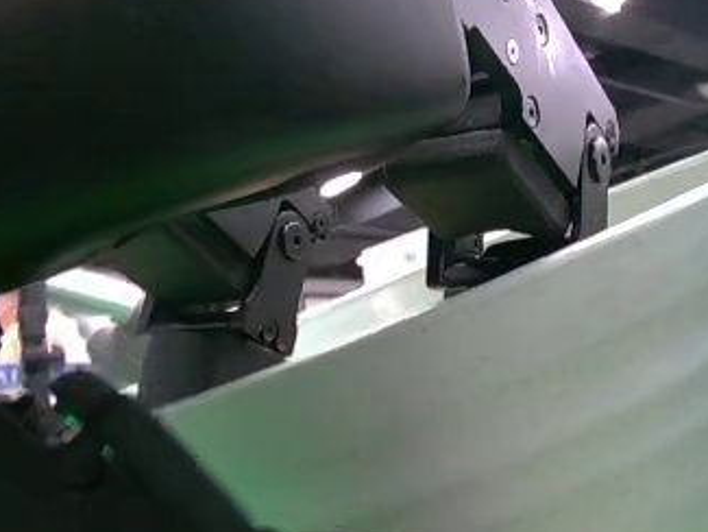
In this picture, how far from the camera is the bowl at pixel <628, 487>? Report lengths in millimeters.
around 114 mm
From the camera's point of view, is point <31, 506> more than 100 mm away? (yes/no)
no
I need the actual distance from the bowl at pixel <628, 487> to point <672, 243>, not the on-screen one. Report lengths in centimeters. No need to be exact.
around 3 cm
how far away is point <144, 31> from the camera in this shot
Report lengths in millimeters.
around 66 mm
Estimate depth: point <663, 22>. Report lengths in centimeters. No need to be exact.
around 397 cm
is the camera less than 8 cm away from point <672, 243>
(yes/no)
no
